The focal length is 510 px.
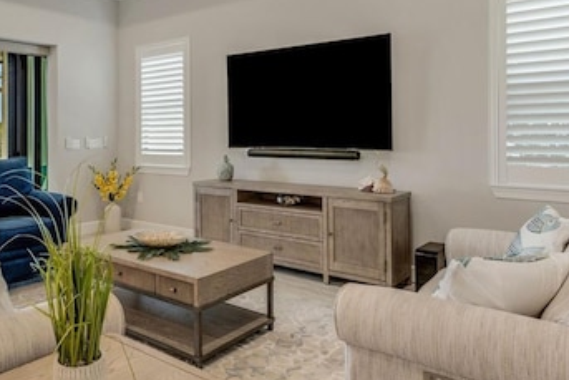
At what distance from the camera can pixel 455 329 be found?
1.61 m

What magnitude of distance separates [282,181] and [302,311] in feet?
5.01

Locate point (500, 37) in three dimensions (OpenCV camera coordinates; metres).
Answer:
(1.48, -1.09, 3.79)

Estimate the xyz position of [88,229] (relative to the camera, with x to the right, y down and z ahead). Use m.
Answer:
(-2.27, 0.46, 5.70)

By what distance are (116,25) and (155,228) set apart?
99.5 inches

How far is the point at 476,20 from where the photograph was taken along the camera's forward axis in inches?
153

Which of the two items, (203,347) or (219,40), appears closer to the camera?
(203,347)

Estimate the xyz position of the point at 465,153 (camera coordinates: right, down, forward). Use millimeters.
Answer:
(1295, -290, 4028)

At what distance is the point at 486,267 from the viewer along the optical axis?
1765 millimetres

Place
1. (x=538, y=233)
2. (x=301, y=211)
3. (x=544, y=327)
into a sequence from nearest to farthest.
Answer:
1. (x=544, y=327)
2. (x=538, y=233)
3. (x=301, y=211)

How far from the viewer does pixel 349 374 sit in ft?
5.98

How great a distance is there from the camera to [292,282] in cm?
432

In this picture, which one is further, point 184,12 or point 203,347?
point 184,12

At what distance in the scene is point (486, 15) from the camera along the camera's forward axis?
3.84m

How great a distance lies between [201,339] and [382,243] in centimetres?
170

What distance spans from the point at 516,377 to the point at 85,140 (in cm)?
517

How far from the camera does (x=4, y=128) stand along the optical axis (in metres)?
5.25

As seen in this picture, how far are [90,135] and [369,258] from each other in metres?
3.51

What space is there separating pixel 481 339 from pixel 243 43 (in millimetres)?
3987

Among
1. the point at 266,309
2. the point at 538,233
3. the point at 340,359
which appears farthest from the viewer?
the point at 266,309

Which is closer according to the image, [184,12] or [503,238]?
[503,238]

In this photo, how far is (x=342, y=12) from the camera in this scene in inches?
174

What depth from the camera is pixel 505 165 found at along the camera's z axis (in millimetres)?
3884
